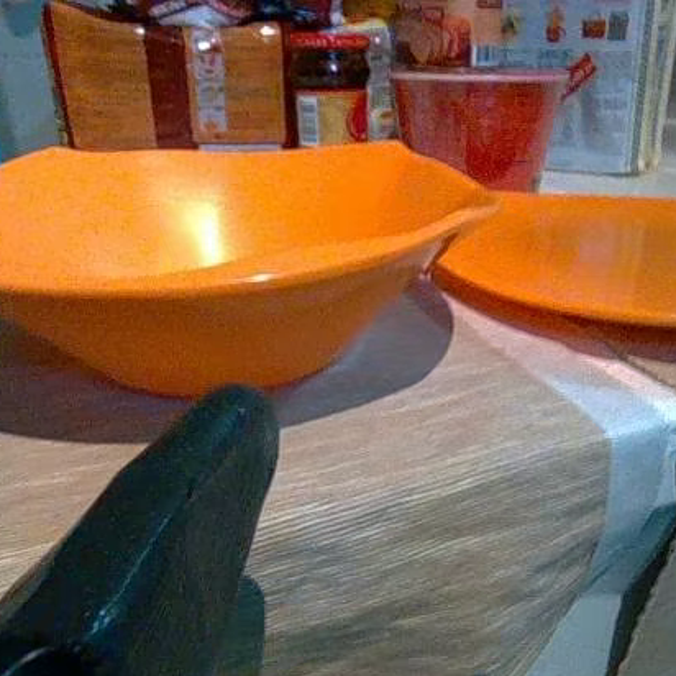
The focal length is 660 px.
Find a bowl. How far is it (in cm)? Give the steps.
Location: (481, 122)
Opposite edges: (401, 129), (552, 129)
Size in pixels = 552 - 401 = 151 px
True size ≈ 10.8 cm
Distance from the camera = focal length * true size / size in pixels = 660 * 10.8 / 151 = 47.2 cm
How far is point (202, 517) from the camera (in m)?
0.073
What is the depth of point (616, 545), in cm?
22.4
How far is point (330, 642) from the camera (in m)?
0.178
